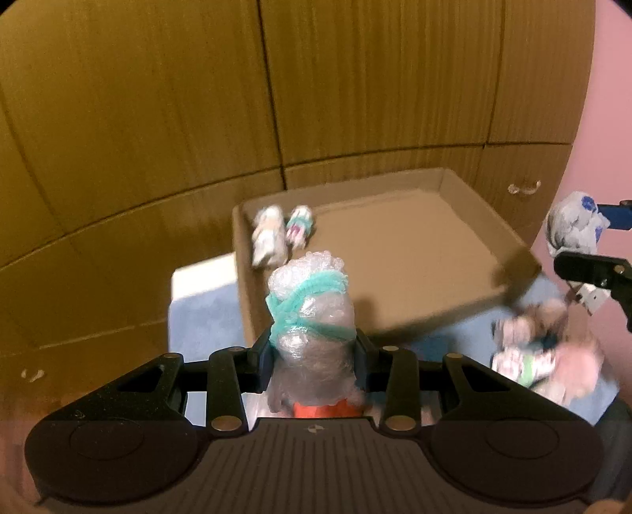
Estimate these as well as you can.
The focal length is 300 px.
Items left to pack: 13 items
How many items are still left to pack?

There are 13 items left to pack.

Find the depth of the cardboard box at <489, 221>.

I'd say 0.300 m.

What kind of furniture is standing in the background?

Wooden cabinets

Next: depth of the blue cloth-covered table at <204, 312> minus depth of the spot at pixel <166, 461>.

The blue cloth-covered table at <204, 312> sits 0.245 m further back.

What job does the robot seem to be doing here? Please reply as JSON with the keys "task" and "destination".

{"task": "packing wrapped items", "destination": "open cardboard box"}

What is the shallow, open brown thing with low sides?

A cardboard box

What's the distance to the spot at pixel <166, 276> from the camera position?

Close to 0.412 m.

